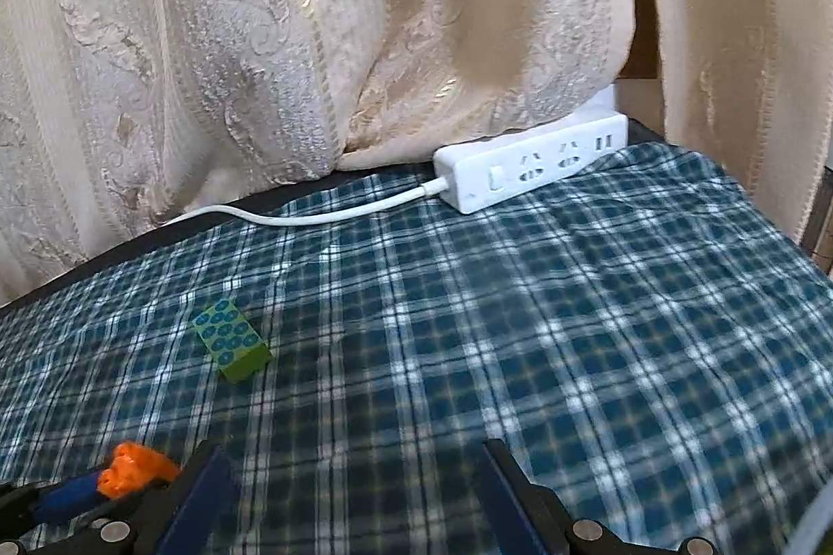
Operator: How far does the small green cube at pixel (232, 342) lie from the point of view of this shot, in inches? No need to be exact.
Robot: 9 inches
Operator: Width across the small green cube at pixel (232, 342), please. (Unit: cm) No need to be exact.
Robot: 3 centimetres
